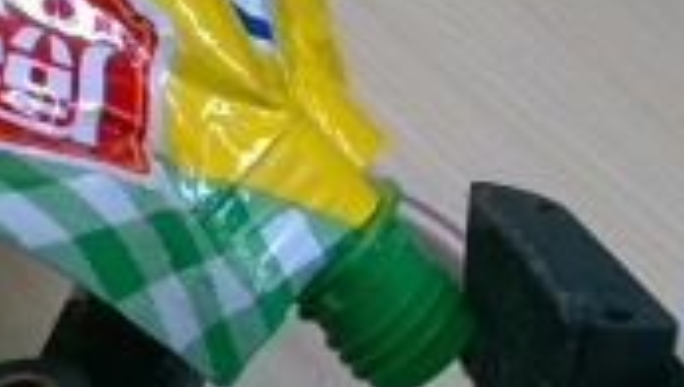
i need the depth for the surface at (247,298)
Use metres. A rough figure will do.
~0.08 metres
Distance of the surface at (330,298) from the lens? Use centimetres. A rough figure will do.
~9 centimetres
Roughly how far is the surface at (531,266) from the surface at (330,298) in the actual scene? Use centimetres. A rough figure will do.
~2 centimetres
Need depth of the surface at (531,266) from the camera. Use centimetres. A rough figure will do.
~8 centimetres
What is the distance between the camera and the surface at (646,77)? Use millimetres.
~415 millimetres
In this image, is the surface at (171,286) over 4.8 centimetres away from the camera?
yes
